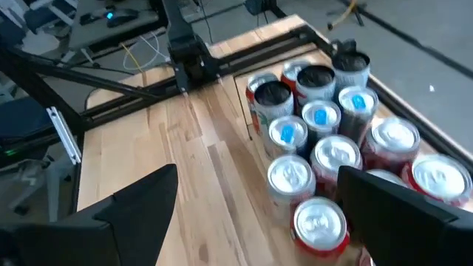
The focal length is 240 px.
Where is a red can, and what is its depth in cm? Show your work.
Location: (319, 232)
Endpoints: (291, 235), (346, 224)
Span in pixels = sqrt((346 - 291)^2 + (235 - 224)^2) = 56 px
Real span ≈ 5.9 cm
Distance from the camera = focal length * real span / span in pixels = 240 * 5.9 / 56 = 25.3 cm
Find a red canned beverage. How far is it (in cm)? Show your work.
Location: (392, 145)
Endpoints: (387, 170), (395, 117)
Span in pixels = sqrt((395 - 387)^2 + (170 - 117)^2) = 54 px
Real span ≈ 7.2 cm
Distance from the camera = focal length * real span / span in pixels = 240 * 7.2 / 54 = 32.0 cm
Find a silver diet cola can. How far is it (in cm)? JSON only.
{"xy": [273, 93], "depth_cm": 34.5}
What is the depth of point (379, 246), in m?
0.080
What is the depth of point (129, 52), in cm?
260.8
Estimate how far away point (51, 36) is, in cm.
248.2
